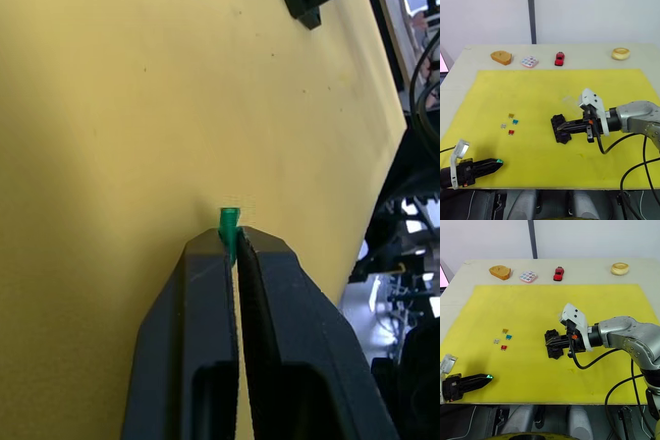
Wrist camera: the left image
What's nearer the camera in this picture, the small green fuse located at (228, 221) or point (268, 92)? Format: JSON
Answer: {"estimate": "small green fuse located at (228, 221)"}
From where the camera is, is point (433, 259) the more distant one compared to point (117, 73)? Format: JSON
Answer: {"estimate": true}
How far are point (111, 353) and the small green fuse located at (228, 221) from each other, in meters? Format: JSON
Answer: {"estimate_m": 0.040}
